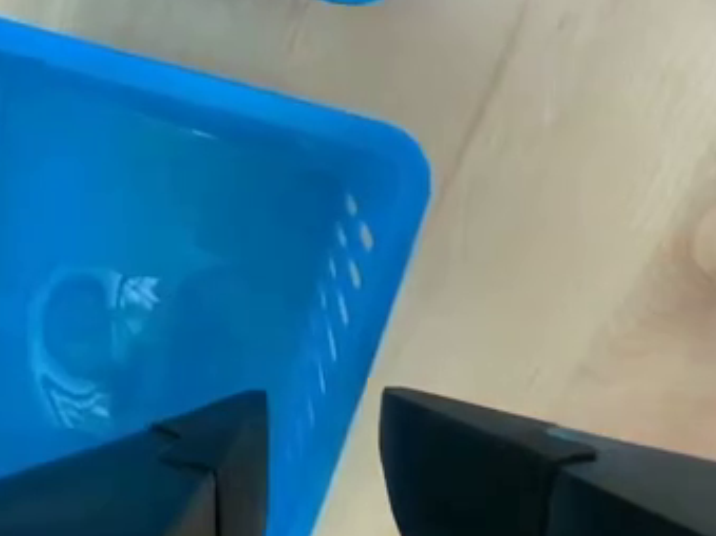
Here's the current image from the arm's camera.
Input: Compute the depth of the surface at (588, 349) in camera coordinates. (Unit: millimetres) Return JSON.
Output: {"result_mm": 190}
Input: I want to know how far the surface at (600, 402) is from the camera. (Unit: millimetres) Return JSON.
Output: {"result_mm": 194}
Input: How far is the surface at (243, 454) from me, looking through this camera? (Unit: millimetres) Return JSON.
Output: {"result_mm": 74}
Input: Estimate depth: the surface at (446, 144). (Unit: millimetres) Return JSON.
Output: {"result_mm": 174}
